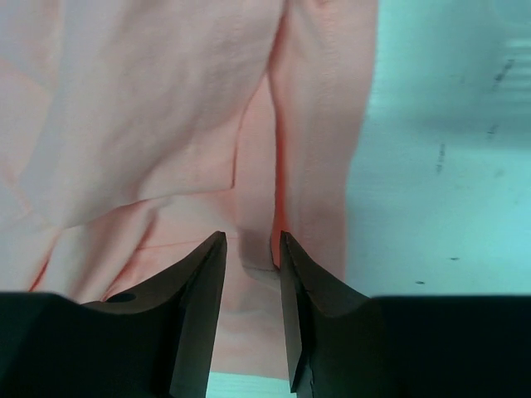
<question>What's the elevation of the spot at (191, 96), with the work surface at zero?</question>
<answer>around 0.031 m</answer>
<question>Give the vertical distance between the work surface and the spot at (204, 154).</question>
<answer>around 0.020 m</answer>
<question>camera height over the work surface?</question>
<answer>around 0.169 m</answer>
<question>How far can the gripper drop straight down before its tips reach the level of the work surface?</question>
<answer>around 0.033 m</answer>
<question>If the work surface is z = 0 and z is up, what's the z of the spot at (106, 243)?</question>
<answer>around 0.019 m</answer>
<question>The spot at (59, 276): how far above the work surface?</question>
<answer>around 0.033 m</answer>
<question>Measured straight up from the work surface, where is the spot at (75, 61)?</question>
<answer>around 0.050 m</answer>
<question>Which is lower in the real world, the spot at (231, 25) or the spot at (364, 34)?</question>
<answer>the spot at (364, 34)</answer>
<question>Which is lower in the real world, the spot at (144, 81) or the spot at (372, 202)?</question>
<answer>the spot at (372, 202)</answer>
